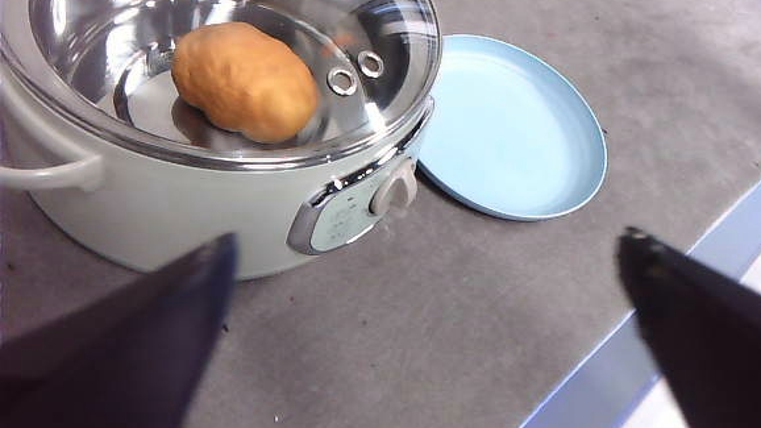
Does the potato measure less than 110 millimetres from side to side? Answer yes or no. Yes.
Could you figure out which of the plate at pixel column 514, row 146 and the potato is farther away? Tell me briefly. The plate is deeper.
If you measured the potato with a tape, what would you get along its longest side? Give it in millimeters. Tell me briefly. Somewhere around 91 millimetres.
